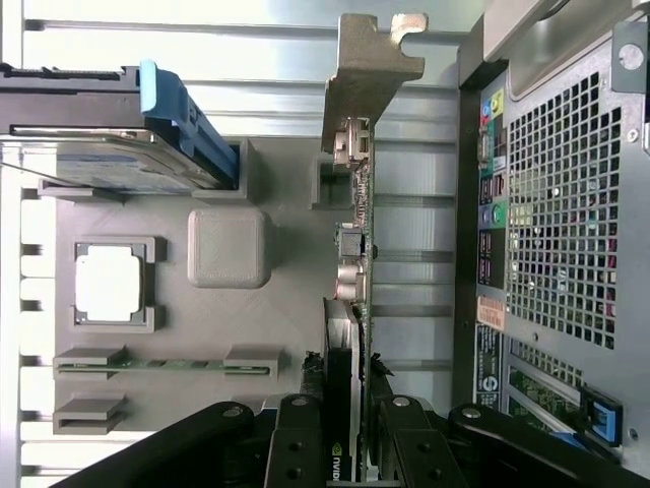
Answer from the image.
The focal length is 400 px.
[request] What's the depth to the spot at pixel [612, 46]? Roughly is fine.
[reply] 137 millimetres
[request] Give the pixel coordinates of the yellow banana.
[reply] not in view
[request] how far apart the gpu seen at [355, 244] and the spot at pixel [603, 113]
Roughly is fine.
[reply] 113 millimetres
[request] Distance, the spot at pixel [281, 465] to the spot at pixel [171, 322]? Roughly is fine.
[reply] 226 millimetres
